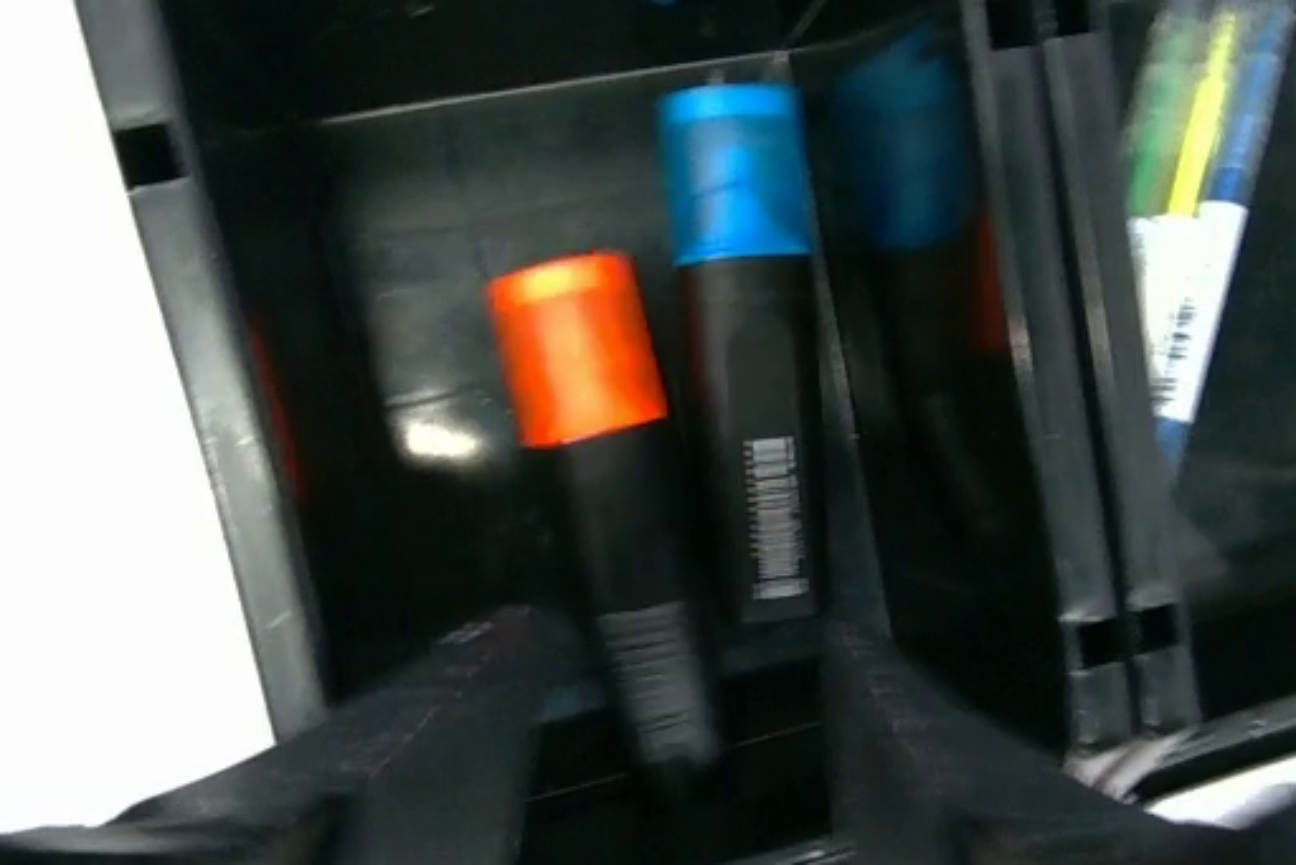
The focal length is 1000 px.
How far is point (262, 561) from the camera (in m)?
0.124
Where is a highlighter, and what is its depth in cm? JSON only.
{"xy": [569, 315], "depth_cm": 18.1}
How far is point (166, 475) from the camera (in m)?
0.193
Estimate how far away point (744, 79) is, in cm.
20.1
